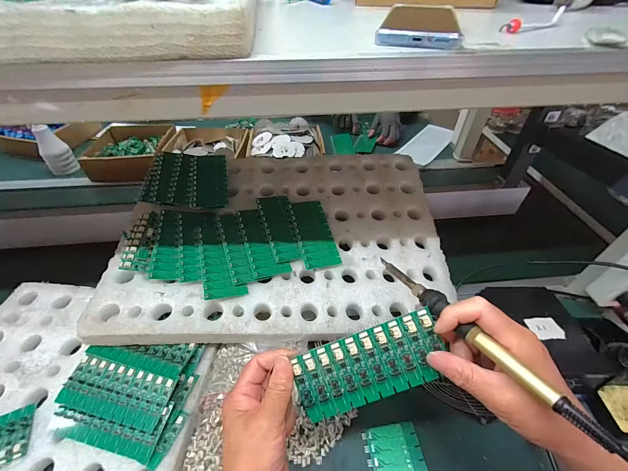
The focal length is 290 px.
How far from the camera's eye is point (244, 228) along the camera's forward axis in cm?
49.6

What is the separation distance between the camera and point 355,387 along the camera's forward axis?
0.869ft

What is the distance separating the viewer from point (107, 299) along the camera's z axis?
41.5 centimetres

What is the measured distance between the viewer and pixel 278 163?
1.985 feet

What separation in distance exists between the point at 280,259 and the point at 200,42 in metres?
0.31

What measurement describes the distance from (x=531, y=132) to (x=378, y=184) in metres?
0.30

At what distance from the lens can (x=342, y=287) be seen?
46.3cm

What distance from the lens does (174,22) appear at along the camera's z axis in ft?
0.70

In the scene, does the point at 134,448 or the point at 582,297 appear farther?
the point at 582,297

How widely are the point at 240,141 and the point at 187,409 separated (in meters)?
0.66

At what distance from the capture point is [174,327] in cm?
39.7

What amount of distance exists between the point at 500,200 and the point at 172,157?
69.8 cm

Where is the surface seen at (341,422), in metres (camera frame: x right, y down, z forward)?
(0.037, 0.253, 0.389)

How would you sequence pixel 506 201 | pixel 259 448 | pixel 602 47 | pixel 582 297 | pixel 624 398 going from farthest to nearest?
1. pixel 506 201
2. pixel 582 297
3. pixel 624 398
4. pixel 602 47
5. pixel 259 448

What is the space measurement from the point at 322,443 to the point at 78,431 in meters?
0.30

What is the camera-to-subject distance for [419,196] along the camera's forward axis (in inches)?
22.47

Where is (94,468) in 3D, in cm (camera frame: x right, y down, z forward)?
(-25.5, 27.1, 33.6)

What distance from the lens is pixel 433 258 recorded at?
19.65 inches

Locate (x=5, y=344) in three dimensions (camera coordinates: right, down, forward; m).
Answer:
(-0.463, 0.163, 0.432)

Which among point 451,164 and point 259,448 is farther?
point 451,164

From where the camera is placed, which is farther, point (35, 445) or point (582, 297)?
point (582, 297)

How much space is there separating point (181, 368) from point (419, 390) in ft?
1.11

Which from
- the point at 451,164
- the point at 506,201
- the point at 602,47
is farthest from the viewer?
the point at 451,164
